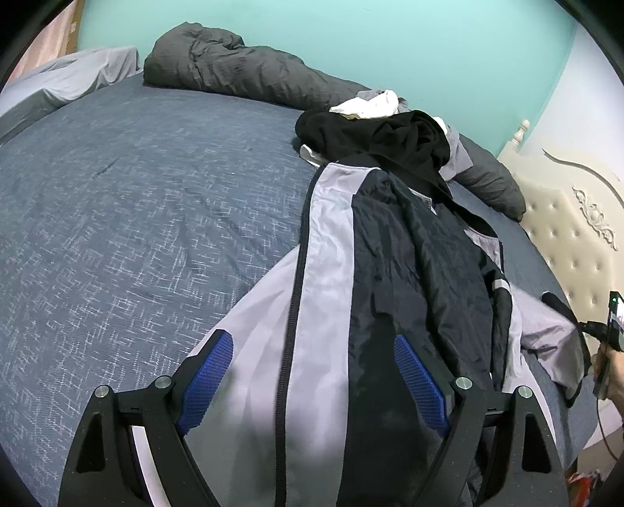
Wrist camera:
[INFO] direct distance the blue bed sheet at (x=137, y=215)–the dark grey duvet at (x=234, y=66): 0.621 meters.
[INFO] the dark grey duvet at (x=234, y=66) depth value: 0.503 meters.
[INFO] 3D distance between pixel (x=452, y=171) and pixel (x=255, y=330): 0.902 meters.
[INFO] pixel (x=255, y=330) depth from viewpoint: 0.181 meters.
